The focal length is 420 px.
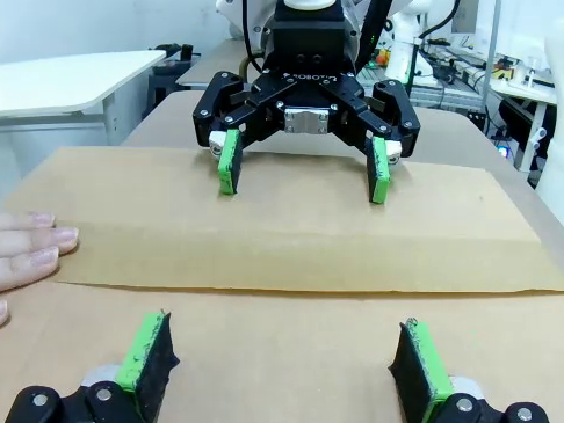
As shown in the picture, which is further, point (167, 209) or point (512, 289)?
point (167, 209)

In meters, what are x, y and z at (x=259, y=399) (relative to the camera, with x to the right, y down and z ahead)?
(-0.007, 0.064, 0.133)

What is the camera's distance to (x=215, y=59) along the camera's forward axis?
6.338 feet

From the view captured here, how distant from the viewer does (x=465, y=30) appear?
7.214 ft

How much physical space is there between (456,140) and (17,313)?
660 mm

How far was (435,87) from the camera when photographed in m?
1.60

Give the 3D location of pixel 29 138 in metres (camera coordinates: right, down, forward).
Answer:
(-1.035, -0.311, 1.505)

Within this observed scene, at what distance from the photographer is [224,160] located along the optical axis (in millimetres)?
245

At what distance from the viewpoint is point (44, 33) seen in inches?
70.71

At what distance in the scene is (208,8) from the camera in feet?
9.96

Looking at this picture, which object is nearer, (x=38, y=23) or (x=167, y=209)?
(x=167, y=209)

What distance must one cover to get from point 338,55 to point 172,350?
0.22 metres

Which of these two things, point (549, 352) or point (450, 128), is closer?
point (549, 352)

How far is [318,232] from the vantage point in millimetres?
220

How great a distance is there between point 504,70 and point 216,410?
1.98 metres

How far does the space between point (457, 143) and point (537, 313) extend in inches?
20.59

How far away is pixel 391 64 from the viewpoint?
5.426 feet

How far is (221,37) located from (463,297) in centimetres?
336.9

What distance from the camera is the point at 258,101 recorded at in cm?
26.5

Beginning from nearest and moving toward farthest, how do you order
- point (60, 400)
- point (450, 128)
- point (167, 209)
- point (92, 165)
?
point (60, 400) < point (167, 209) < point (92, 165) < point (450, 128)

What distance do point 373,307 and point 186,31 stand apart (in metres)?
3.42

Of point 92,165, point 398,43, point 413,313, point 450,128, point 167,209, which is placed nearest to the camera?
point 413,313

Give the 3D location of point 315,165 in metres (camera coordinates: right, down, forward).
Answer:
(0.023, -0.032, 0.286)
